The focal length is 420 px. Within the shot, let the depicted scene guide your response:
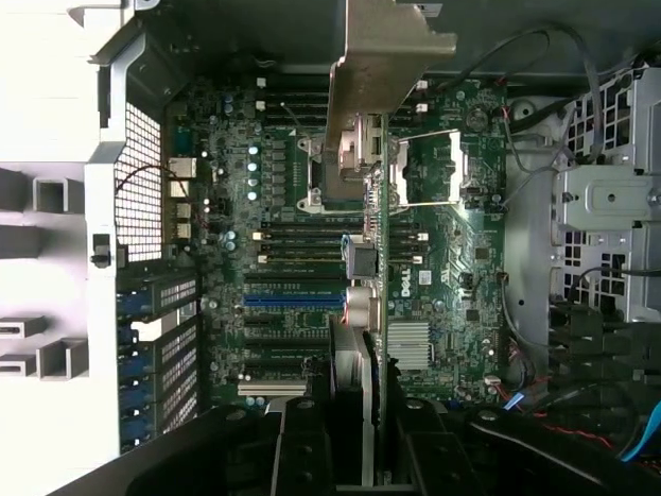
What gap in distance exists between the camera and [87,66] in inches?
15.71

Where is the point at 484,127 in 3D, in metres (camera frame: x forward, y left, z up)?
(0.386, -0.142, 0.111)

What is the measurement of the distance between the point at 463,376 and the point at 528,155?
22.2cm

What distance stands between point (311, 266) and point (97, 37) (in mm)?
234

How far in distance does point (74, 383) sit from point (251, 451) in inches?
15.73

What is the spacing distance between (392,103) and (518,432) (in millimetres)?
91

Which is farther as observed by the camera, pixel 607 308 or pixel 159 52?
pixel 607 308

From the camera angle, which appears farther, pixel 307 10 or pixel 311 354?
pixel 311 354

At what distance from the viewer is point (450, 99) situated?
388 millimetres

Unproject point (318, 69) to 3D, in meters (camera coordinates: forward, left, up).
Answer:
(0.379, 0.011, 0.162)

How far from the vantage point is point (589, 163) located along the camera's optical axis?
0.332 meters

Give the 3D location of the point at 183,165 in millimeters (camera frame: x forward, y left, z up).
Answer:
(354, 125, 70)

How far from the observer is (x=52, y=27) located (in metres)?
0.398

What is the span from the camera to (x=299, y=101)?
0.383 m

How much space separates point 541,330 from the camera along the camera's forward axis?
40.8 centimetres

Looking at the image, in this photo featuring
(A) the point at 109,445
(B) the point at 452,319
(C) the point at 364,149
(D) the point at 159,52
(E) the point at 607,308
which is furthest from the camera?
(B) the point at 452,319

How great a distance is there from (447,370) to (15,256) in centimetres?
40.8

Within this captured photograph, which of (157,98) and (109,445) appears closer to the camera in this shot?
(109,445)

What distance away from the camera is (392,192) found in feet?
1.260

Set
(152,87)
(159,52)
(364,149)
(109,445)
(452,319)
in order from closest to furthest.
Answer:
1. (364,149)
2. (109,445)
3. (159,52)
4. (152,87)
5. (452,319)

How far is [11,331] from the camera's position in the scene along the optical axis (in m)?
0.375

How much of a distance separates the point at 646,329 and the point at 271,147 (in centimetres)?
34.1

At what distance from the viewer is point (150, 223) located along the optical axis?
12.79 inches
